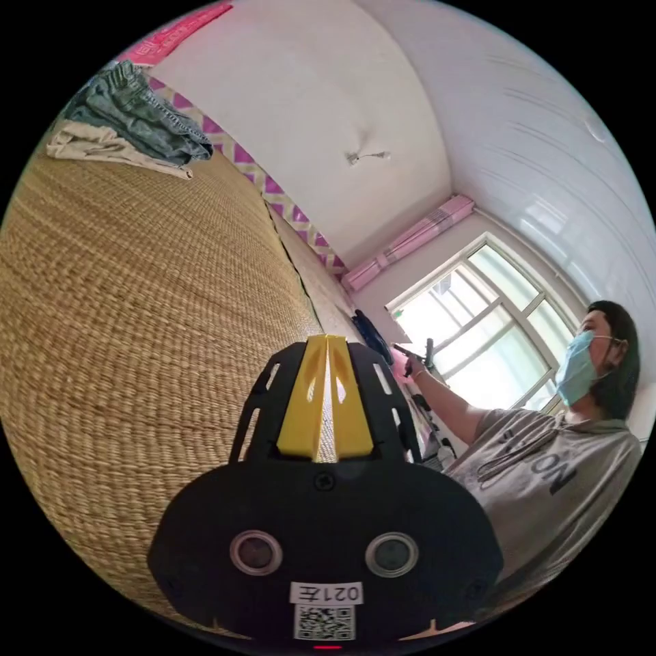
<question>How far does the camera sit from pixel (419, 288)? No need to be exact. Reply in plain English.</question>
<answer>Pixel (419, 288) appears at a camera distance of 7 ft.</answer>
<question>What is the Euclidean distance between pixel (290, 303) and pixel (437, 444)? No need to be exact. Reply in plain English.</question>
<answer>The segment joining pixel (290, 303) and pixel (437, 444) has a length of 5 ft.</answer>
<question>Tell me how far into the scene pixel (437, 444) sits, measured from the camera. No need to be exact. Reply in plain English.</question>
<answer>Measured from the camera, pixel (437, 444) is 4 ft away.</answer>
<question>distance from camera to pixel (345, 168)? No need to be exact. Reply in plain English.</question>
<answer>From the lens, pixel (345, 168) is about 5 ft away.</answer>
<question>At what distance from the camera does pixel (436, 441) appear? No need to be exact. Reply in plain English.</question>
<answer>The distance between the lens and pixel (436, 441) is 4 ft.</answer>
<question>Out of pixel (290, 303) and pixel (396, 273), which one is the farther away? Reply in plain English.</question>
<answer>Seen from the camera, of pixel (290, 303) and pixel (396, 273) the further one is pixel (396, 273).</answer>
